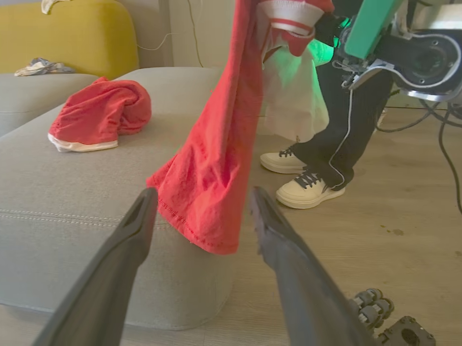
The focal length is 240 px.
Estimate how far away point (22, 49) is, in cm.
111.8
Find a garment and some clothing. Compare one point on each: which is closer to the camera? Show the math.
Garment: pixel (106, 112), depth ≈ 41.5 cm
Clothing: pixel (330, 153), depth ≈ 75.4 cm
Depths: 41.5 < 75.4
Answer: garment
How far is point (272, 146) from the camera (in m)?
1.246
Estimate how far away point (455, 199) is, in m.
0.855
